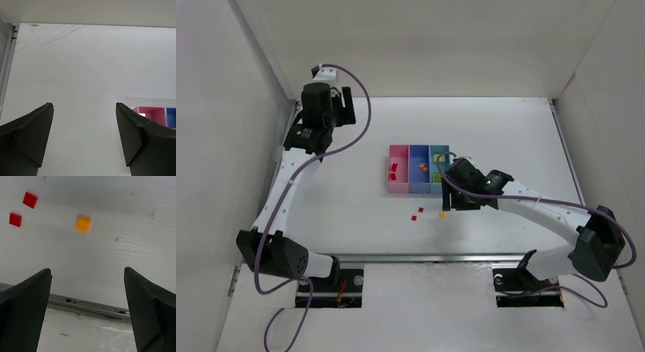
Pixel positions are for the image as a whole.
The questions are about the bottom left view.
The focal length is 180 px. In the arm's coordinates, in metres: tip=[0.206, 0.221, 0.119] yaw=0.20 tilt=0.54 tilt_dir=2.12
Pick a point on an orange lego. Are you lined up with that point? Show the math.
Orange lego: pixel (83, 223)
Spot straight below the gripper: (103, 238)
Error right in the image ≈ -0.026 m
Error up in the image ≈ 0.021 m
Image right, in the arm's axes = (cos(yaw), sin(yaw)) = (cos(0.20), sin(0.20)) = (0.980, 0.199)
Image up, in the arm's axes = (-sin(yaw), cos(yaw)) = (-0.199, 0.980)
Move = error right · image right + error up · image up = -0.026 · (0.980, 0.199) + 0.021 · (-0.199, 0.980) = (-0.030, 0.015) m
New position = tip + move = (0.206, 0.221) + (-0.030, 0.015) = (0.176, 0.236) m
Length of the move = √((-0.030)² + 0.015²) = 0.034 m
Lined up (within 0.02 m)? 0.034 ≥ 0.02, so no
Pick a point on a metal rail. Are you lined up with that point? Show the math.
Metal rail: pixel (83, 302)
Spot straight below the gripper: (103, 238)
Error right in the image ≈ -0.034 m
Error up in the image ≈ -0.116 m
Image right, in the arm's axes = (cos(yaw), sin(yaw)) = (cos(0.20), sin(0.20)) = (0.980, 0.199)
Image up, in the arm's axes = (-sin(yaw), cos(yaw)) = (-0.199, 0.980)
Move = error right · image right + error up · image up = -0.034 · (0.980, 0.199) + (-0.116) · (-0.199, 0.980) = (-0.010, -0.120) m
New position = tip + move = (0.206, 0.221) + (-0.010, -0.120) = (0.196, 0.101) m
Length of the move = √((-0.010)² + (-0.120)²) = 0.120 m
Lined up (within 0.02 m)? 0.120 ≥ 0.02, so no
